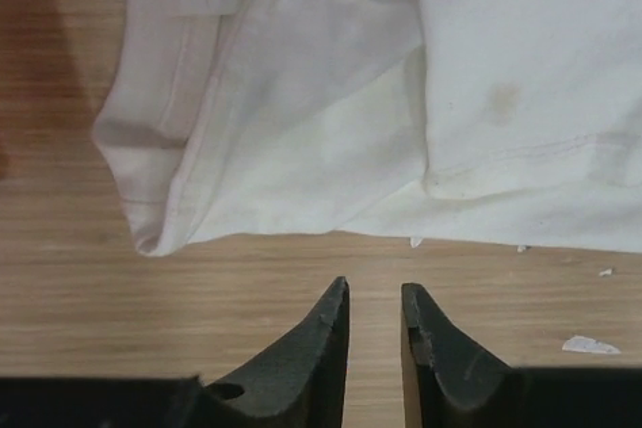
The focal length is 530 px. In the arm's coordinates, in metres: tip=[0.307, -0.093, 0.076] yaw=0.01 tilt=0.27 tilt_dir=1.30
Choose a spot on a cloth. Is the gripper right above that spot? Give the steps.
Cloth: at (576, 72)
Spot straight below the gripper: (366, 181)
Offset right in the image: about 0.071 m
Offset up in the image: about 0.040 m
Image right, in the arm's axes = (cos(yaw), sin(yaw)) = (cos(0.01), sin(0.01)) = (1.000, 0.010)
Image up, in the arm's axes = (-sin(yaw), cos(yaw)) = (-0.010, 1.000)
Move = offset right * image right + offset up * image up = 0.071 * (1.000, 0.010) + 0.040 * (-0.010, 1.000) = (0.071, 0.041) m
Goal = tip + move = (0.307, -0.093) + (0.071, 0.041) = (0.378, -0.052) m
Distance to move = sqrt(0.071^2 + 0.041^2) = 0.082 m
Lined up (within 0.02 m)? 0.082 >= 0.02, so no
